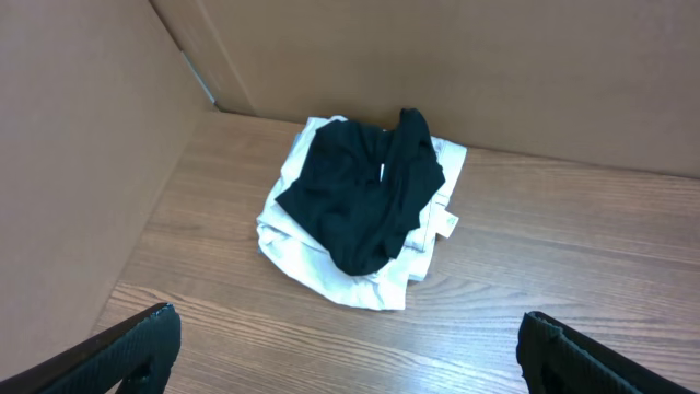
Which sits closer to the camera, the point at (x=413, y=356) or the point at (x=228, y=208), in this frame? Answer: The point at (x=413, y=356)
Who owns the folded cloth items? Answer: The photo can't tell me that.
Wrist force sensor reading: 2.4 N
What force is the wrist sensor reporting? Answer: 2.4 N
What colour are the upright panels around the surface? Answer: They are brown.
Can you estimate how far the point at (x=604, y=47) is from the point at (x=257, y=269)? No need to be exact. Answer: 57 cm
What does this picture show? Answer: A small pile of cloth, dark on top of light, sits on a wood-grain surface beside brown cardboard-like walls, with dark gripper fingers at the lower edges.
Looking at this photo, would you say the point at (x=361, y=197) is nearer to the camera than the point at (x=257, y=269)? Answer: Yes
